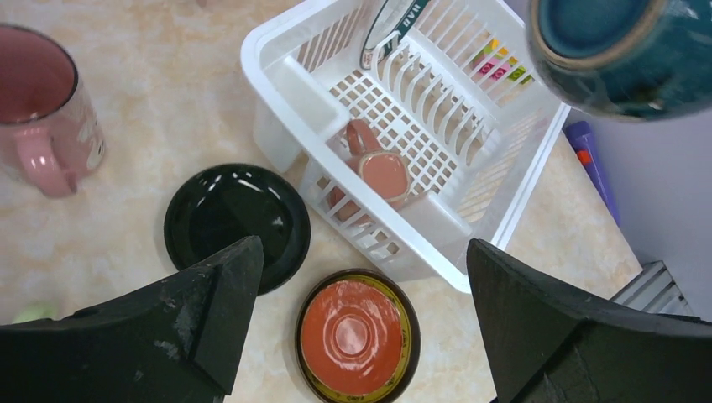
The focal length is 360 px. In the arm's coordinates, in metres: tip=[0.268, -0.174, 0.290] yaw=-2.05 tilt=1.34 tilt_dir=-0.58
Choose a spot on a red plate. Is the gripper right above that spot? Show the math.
Red plate: at (356, 337)
Where the gripper would land: (257, 324)
Error right in the image ≈ 0.105 m
Error up in the image ≈ -0.010 m
Image right, in the arm's axes = (cos(yaw), sin(yaw)) = (cos(-2.05), sin(-2.05)) = (-0.461, -0.887)
Image up, in the arm's axes = (-sin(yaw), cos(yaw)) = (0.887, -0.461)
Move = error right × image right + error up × image up = 0.105 × (-0.461, -0.887) + (-0.010) × (0.887, -0.461) = (-0.057, -0.089) m
Goal = tip + move = (0.268, -0.174) + (-0.057, -0.089) = (0.211, -0.263) m
Distance to move = √((-0.057)² + (-0.089)²) = 0.106 m
Lined up (within 0.02 m)? 0.106 ≥ 0.02, so no
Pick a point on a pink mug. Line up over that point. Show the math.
Pink mug: at (43, 117)
Where the gripper would land: (257, 324)
Error right in the image ≈ -0.185 m
Error up in the image ≈ 0.118 m
Image right, in the arm's axes = (cos(yaw), sin(yaw)) = (cos(-2.05), sin(-2.05)) = (-0.461, -0.887)
Image up, in the arm's axes = (-sin(yaw), cos(yaw)) = (0.887, -0.461)
Move = error right × image right + error up × image up = -0.185 × (-0.461, -0.887) + 0.118 × (0.887, -0.461) = (0.190, 0.110) m
Goal = tip + move = (0.268, -0.174) + (0.190, 0.110) = (0.458, -0.064) m
Distance to move = √(0.190² + 0.110²) = 0.220 m
Already lined up (within 0.02 m)? 0.220 ≥ 0.02, so no
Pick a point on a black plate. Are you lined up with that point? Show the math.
Black plate: at (235, 222)
Where the gripper would land: (257, 324)
Error right in the image ≈ -0.039 m
Error up in the image ≈ 0.103 m
Image right, in the arm's axes = (cos(yaw), sin(yaw)) = (cos(-2.05), sin(-2.05)) = (-0.461, -0.887)
Image up, in the arm's axes = (-sin(yaw), cos(yaw)) = (0.887, -0.461)
Move = error right × image right + error up × image up = -0.039 × (-0.461, -0.887) + 0.103 × (0.887, -0.461) = (0.109, -0.013) m
Goal = tip + move = (0.268, -0.174) + (0.109, -0.013) = (0.377, -0.187) m
Distance to move = √(0.109² + (-0.013)²) = 0.110 m
Lined up (within 0.02 m)? 0.110 ≥ 0.02, so no
